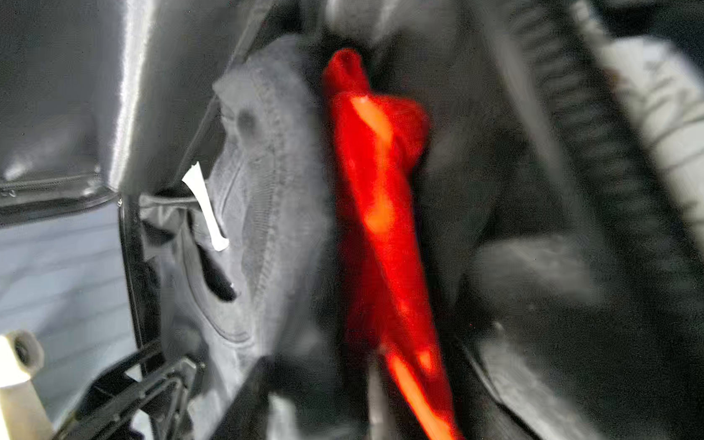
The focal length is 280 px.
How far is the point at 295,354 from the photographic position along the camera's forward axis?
8.4cm

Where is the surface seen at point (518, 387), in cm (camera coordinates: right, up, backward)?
(5.1, -4.9, -9.6)

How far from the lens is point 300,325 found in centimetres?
8.5

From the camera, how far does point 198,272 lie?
20.3cm

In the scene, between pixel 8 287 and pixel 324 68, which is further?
pixel 8 287

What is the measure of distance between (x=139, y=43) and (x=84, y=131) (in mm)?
118

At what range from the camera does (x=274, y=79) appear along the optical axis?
94mm

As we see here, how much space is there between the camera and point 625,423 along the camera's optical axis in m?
0.077

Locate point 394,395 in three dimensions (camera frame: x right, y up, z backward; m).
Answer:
(0.011, -0.043, -0.076)

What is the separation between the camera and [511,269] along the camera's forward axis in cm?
8.8

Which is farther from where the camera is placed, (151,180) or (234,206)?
(151,180)

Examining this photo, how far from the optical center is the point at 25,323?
453mm

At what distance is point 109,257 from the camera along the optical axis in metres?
0.566

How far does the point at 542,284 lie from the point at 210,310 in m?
0.192

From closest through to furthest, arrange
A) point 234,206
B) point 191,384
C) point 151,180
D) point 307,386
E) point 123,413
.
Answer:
point 307,386 → point 234,206 → point 123,413 → point 191,384 → point 151,180

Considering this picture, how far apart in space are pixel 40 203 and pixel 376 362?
0.337 meters

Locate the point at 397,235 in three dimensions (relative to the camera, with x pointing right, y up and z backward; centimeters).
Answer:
(1.3, -0.4, -8.8)

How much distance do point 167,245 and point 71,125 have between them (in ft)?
0.393

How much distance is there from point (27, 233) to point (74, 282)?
0.123m

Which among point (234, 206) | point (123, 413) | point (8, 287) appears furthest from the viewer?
point (8, 287)

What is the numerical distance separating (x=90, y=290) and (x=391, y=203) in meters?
0.723

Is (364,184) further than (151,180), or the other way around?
(151,180)

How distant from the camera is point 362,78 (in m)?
0.098
